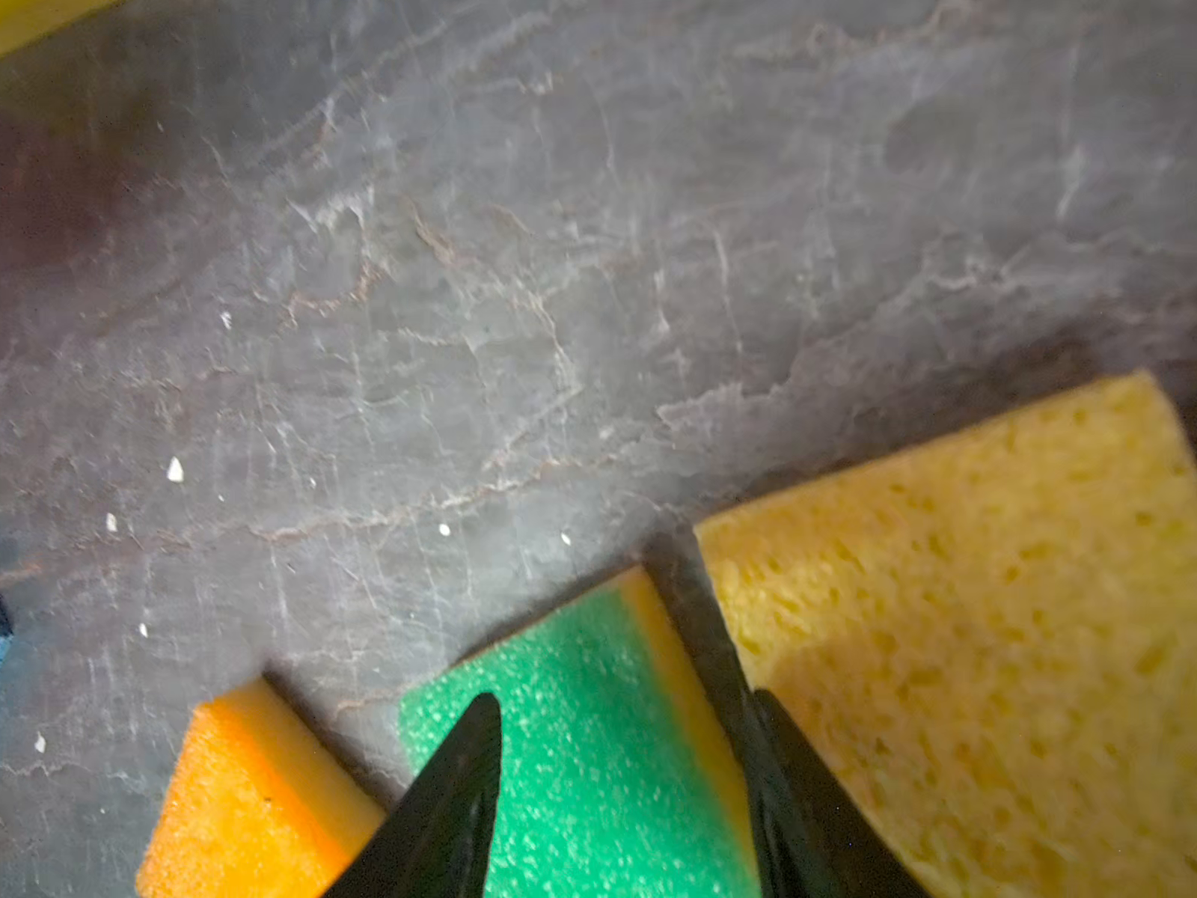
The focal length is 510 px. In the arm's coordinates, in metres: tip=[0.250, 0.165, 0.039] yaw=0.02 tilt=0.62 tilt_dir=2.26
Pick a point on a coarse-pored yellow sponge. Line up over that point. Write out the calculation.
Coarse-pored yellow sponge: pixel (995, 622)
Where the gripper would land: (627, 699)
Gap right in the image ≈ 0.063 m
Gap up in the image ≈ 0.022 m
Image right, in the arm's axes = (cos(yaw), sin(yaw)) = (cos(0.02), sin(0.02)) = (1.000, 0.020)
Image up, in the arm's axes = (-sin(yaw), cos(yaw)) = (-0.020, 1.000)
Move = gap right × image right + gap up × image up = 0.063 × (1.000, 0.020) + 0.022 × (-0.020, 1.000) = (0.063, 0.023) m
New position = tip + move = (0.250, 0.165) + (0.063, 0.023) = (0.313, 0.188) m
Length of the move = √(0.063² + 0.023²) = 0.067 m
Lined up before moving (within 0.02 m)? 0.067 ≥ 0.02, so no
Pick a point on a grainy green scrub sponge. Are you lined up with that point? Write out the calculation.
Grainy green scrub sponge: pixel (589, 762)
Where the gripper would land: (627, 699)
Gap right in the image ≈ -0.008 m
Gap up in the image ≈ -0.013 m
Image right, in the arm's axes = (cos(yaw), sin(yaw)) = (cos(0.02), sin(0.02)) = (1.000, 0.020)
Image up, in the arm's axes = (-sin(yaw), cos(yaw)) = (-0.020, 1.000)
Move = gap right × image right + gap up × image up = -0.008 × (1.000, 0.020) + (-0.013) × (-0.020, 1.000) = (-0.008, -0.013) m
New position = tip + move = (0.250, 0.165) + (-0.008, -0.013) = (0.242, 0.152) m
Length of the move = √((-0.008)² + (-0.013)²) = 0.015 m
Lined up (within 0.02 m)? 0.015 < 0.02, so yes
